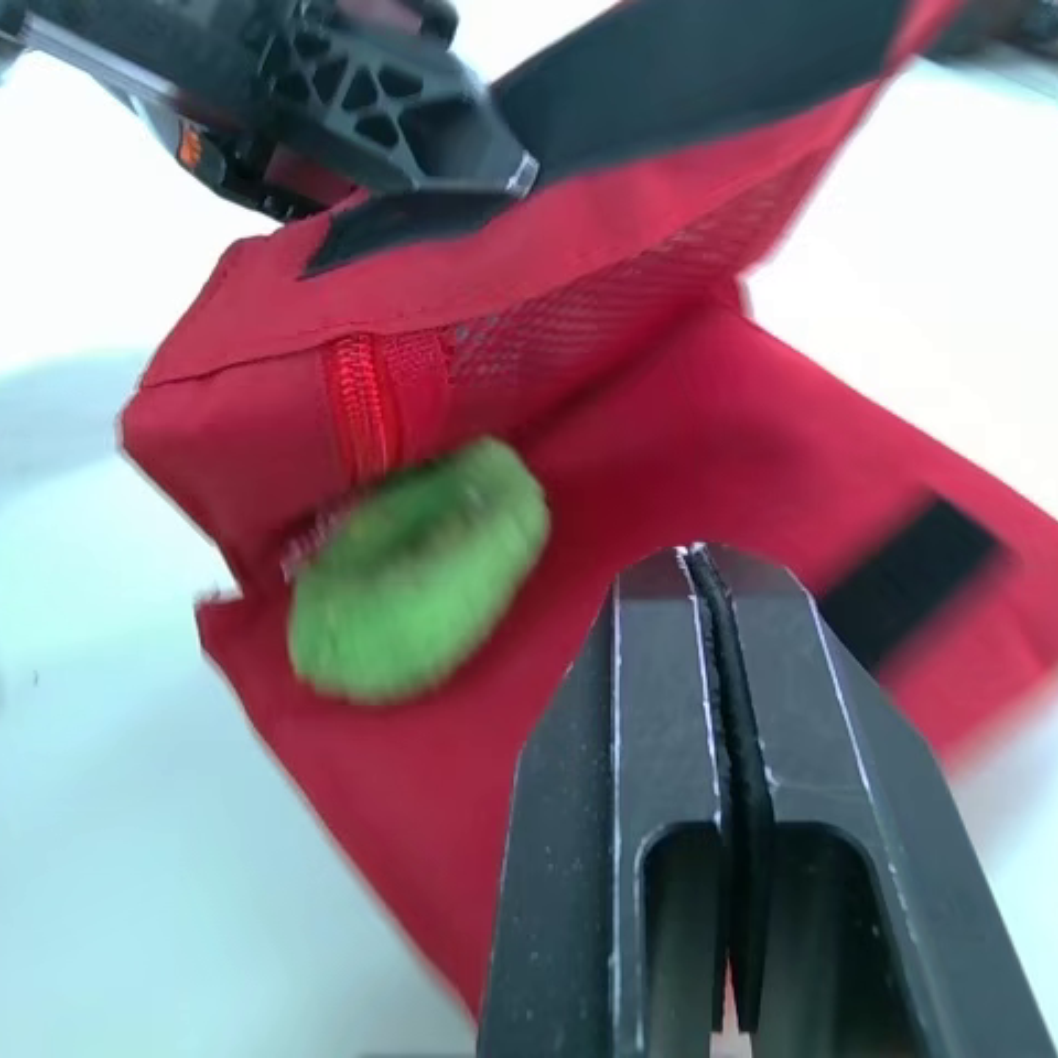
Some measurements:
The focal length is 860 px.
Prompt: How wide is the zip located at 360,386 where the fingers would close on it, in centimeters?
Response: Probably around 1.1 cm.

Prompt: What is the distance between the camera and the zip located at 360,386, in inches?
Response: I'd say 6.1 in.

